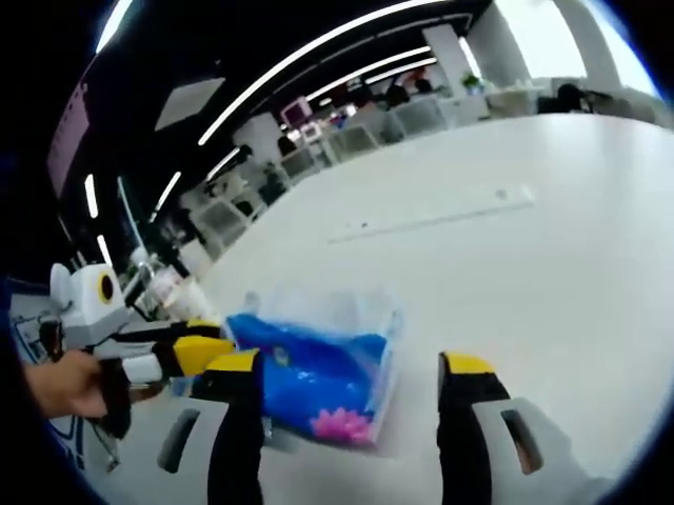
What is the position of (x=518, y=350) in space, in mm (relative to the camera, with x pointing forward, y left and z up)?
(102, -109, -61)

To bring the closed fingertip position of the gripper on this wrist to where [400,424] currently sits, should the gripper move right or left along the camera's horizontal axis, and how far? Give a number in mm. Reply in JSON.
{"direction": "right", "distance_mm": 21}

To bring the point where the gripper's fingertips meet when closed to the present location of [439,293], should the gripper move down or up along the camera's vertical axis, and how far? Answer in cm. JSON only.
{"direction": "up", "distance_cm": 2.5}

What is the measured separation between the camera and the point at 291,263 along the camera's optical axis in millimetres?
344

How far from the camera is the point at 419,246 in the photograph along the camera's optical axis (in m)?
0.233

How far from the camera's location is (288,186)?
2672 mm

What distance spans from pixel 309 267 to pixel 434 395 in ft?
0.772

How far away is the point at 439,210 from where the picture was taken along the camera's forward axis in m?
0.269

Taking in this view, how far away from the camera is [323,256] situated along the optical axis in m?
0.314

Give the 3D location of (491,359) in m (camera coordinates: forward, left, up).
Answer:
(0.110, -0.091, -0.066)

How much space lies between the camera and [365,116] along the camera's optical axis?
5.950ft

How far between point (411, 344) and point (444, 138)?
2.059 ft

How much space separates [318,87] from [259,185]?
3124mm

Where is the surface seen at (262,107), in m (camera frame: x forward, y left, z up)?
(4.107, 1.993, 3.493)

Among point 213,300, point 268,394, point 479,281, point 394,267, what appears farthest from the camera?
point 213,300

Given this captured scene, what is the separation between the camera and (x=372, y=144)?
1.954 meters

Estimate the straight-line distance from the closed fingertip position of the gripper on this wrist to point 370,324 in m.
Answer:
0.015

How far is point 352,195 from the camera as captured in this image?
18.63 inches

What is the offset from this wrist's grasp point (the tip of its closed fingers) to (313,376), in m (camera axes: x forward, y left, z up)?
(0.003, 0.034, -0.024)

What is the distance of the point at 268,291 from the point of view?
0.307 metres

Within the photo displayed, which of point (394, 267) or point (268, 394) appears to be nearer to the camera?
point (268, 394)

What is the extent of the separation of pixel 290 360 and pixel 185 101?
3.523m

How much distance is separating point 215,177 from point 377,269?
5.517 meters

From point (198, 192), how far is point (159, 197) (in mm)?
1152

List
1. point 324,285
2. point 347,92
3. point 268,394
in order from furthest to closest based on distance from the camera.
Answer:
point 347,92
point 324,285
point 268,394

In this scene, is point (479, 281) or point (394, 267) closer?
point (479, 281)

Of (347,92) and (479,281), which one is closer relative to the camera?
(479,281)
